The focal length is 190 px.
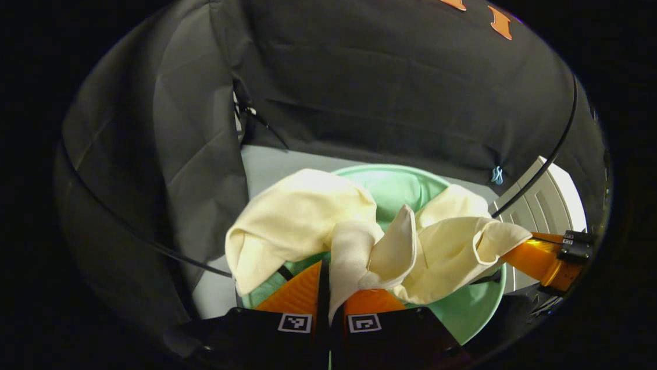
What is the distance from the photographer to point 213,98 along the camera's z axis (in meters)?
0.542

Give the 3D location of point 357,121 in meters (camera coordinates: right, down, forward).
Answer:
(0.136, -0.341, 0.824)

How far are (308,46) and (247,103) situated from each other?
1.416 ft

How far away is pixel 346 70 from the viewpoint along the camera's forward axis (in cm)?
61.5

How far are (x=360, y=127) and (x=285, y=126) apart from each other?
386mm

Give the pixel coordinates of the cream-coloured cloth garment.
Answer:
[307, 216]

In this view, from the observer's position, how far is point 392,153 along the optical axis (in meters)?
0.945

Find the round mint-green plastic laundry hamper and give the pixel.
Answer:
(470, 312)

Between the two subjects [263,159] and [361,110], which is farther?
[263,159]

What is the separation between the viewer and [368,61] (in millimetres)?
564

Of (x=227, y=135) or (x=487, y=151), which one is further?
(x=487, y=151)

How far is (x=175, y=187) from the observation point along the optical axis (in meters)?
0.465

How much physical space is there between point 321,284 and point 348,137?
0.882 m

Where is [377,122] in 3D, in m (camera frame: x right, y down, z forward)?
(0.228, -0.333, 0.808)

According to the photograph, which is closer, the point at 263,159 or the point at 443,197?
the point at 443,197

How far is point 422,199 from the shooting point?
0.299m

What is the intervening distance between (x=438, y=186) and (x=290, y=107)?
77.7 centimetres

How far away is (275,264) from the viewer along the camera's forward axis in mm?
192

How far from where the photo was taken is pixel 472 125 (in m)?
0.677
